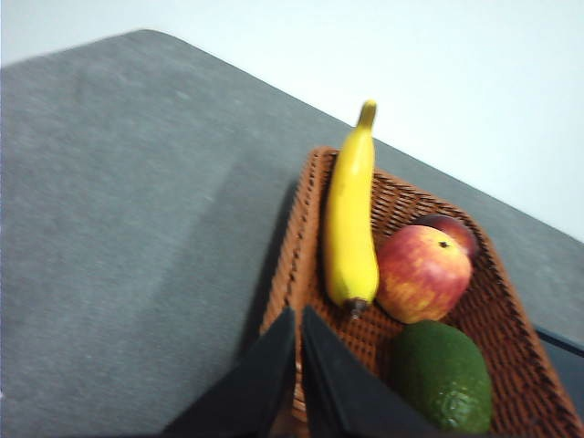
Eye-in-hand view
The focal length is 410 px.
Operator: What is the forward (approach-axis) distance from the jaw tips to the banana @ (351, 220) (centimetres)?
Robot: 20.5 centimetres
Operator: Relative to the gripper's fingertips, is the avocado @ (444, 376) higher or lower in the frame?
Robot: lower
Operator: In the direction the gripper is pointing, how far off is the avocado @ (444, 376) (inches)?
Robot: 3.1 inches
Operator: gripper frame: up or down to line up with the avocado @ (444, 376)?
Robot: down
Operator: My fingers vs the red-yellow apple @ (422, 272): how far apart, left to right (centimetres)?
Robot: right: 8.7 centimetres
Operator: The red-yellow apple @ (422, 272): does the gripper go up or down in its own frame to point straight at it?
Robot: down
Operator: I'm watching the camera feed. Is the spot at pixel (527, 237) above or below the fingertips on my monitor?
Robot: above
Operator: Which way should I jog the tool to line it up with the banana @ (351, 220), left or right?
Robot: right
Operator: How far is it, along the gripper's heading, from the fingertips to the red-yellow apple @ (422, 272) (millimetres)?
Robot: 160 millimetres
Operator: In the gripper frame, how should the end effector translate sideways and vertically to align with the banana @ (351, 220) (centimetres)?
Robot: right: 4.1 centimetres, then down: 4.5 centimetres
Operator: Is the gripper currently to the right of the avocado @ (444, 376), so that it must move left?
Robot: no
